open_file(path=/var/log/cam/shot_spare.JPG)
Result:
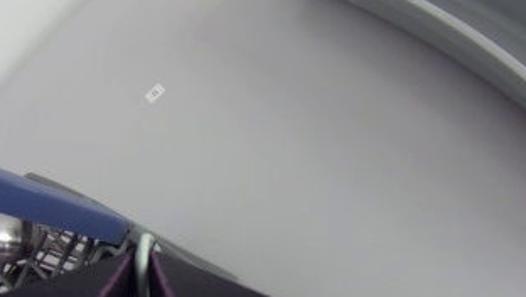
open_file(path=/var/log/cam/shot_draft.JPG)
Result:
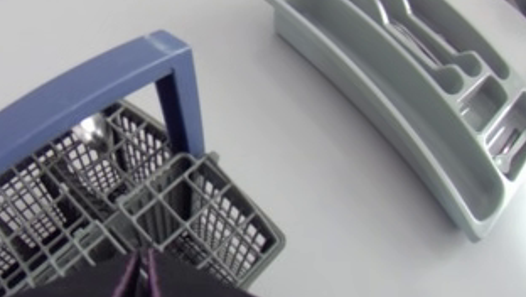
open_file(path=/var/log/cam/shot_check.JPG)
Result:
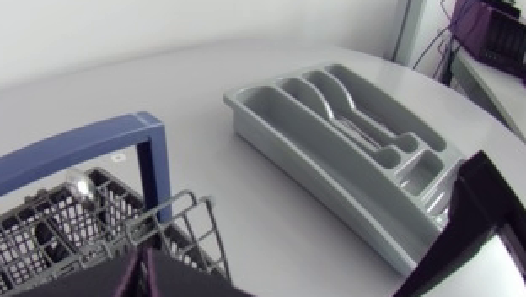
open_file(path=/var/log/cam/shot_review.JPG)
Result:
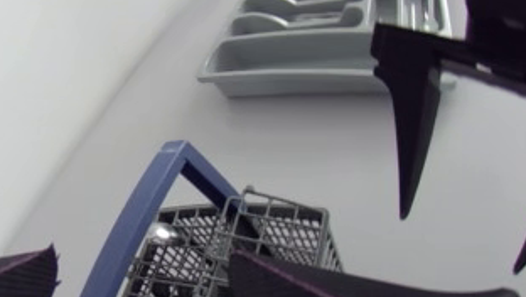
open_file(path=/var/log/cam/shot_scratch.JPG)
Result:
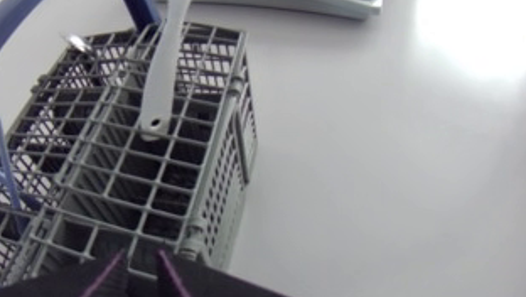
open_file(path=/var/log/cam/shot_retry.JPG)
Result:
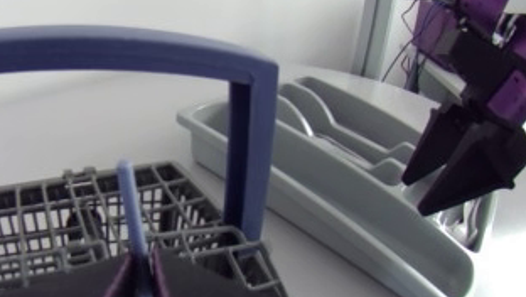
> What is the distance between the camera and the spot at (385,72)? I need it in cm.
Approx. 133.3 centimetres
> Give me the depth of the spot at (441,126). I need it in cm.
Approx. 35.2 centimetres
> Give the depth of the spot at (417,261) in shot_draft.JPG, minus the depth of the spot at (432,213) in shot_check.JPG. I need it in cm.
-16.9 centimetres
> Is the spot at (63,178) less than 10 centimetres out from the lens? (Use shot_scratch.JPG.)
No
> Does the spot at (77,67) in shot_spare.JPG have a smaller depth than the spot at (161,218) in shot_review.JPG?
No
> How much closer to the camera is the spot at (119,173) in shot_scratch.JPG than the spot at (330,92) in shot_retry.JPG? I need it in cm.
41.2 centimetres
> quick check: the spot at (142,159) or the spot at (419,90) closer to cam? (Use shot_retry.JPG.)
The spot at (142,159)
